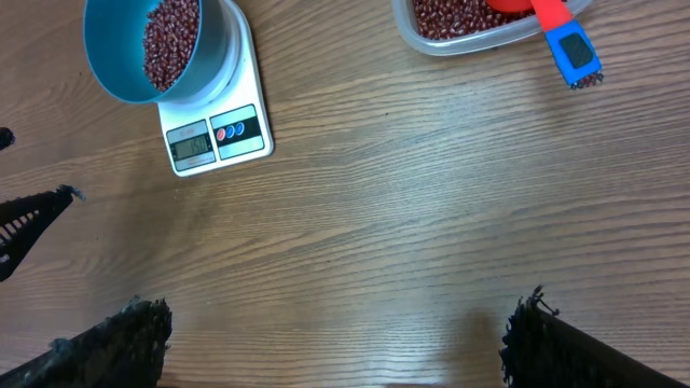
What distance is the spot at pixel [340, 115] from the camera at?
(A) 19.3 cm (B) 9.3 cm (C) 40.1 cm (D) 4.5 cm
(C) 40.1 cm
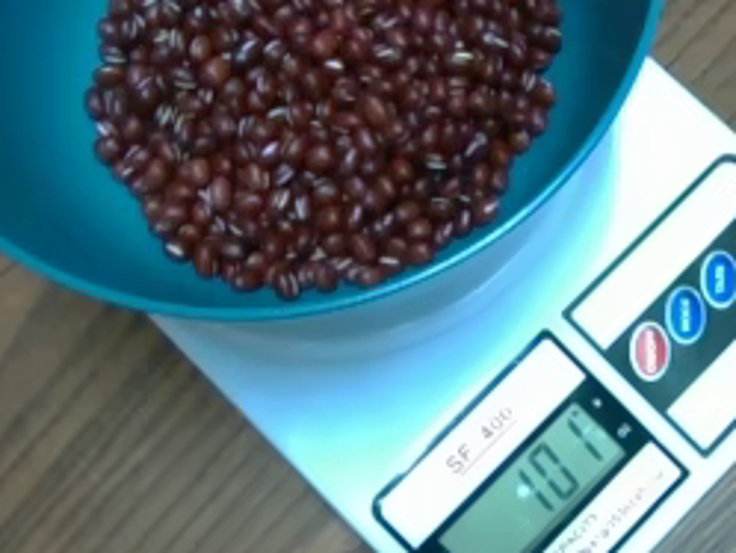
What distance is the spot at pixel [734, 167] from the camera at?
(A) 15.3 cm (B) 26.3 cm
(B) 26.3 cm
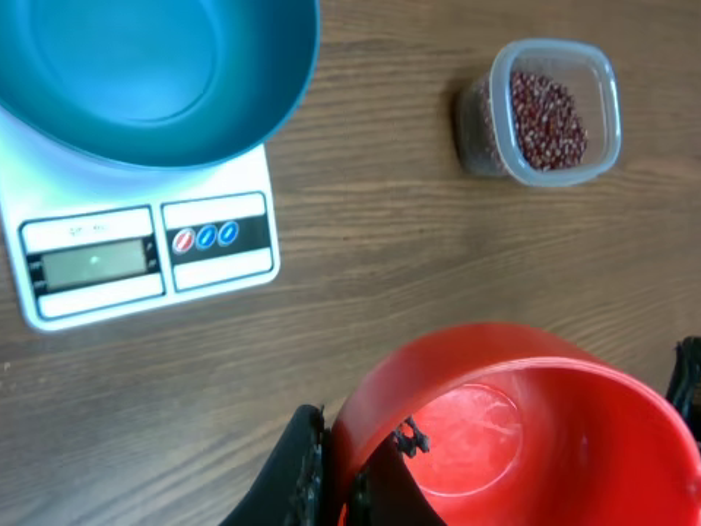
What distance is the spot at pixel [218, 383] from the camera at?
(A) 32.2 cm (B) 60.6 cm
(A) 32.2 cm
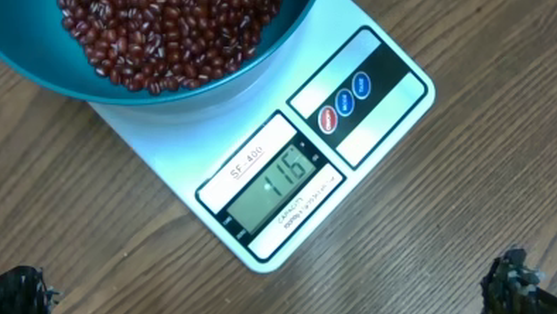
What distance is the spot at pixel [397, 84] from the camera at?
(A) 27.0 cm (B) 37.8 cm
(A) 27.0 cm
